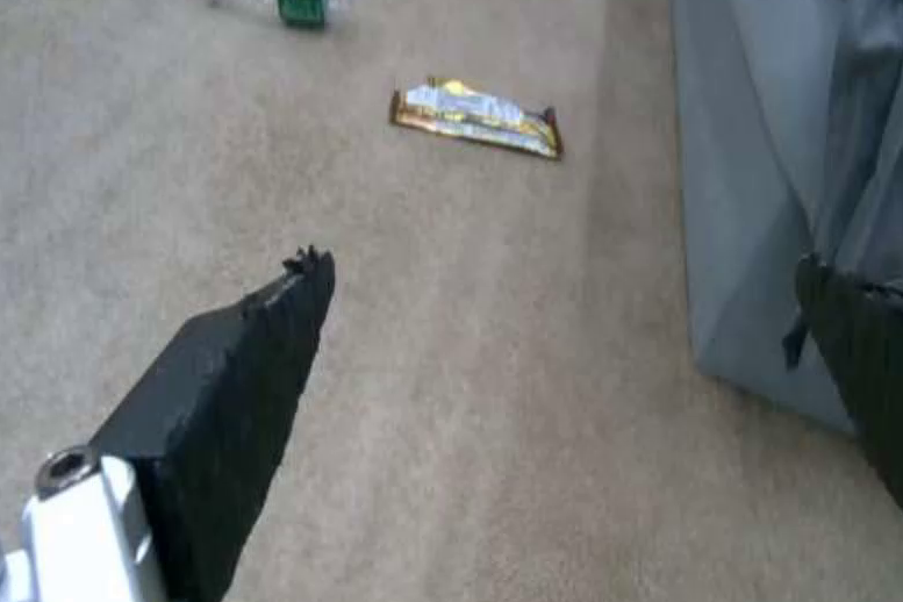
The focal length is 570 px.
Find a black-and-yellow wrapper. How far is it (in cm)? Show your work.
Location: (444, 106)
Opposite edges: (393, 95), (556, 130)
Apparent size = sqrt((556 - 393)^2 + (130 - 95)^2) = 167 px
Actual size: about 20.3 cm
Distance = focal length * actual size / apparent size = 570 * 20.3 / 167 = 69.3 cm
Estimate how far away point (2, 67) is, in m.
0.547
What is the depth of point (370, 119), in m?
0.648
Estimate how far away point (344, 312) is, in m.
0.489
